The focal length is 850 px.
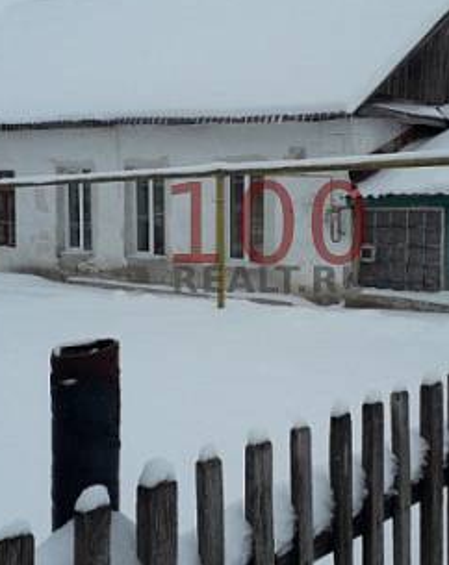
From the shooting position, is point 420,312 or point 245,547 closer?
point 245,547

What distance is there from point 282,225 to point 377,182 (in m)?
1.76

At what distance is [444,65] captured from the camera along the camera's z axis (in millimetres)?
14738

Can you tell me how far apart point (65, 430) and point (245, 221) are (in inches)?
480

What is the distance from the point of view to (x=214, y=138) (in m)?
14.3

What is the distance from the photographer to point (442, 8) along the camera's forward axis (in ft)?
46.7

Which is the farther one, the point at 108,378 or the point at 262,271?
the point at 262,271

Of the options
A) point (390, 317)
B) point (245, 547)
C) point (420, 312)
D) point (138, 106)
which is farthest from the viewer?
point (138, 106)

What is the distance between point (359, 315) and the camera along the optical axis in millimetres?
9207

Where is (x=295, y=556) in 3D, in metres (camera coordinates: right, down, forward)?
(0.16, 0.60, 1.89)

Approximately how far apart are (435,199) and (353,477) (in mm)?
10923

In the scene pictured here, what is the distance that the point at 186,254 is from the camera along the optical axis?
1469 centimetres

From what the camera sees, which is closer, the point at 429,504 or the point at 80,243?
the point at 429,504

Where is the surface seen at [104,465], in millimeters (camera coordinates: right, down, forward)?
(-269, 412, 1957)

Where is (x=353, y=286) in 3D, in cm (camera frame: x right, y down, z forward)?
(204, 5, 1335)

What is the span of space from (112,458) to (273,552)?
1.40 ft

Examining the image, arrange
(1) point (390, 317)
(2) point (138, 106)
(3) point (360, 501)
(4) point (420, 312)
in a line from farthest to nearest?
(2) point (138, 106), (4) point (420, 312), (1) point (390, 317), (3) point (360, 501)

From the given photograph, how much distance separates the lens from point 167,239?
591 inches

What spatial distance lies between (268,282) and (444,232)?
306 cm

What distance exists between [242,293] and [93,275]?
355 cm

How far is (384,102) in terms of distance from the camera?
13479mm

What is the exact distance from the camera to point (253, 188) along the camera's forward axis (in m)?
13.9

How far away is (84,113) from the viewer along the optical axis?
15749 millimetres
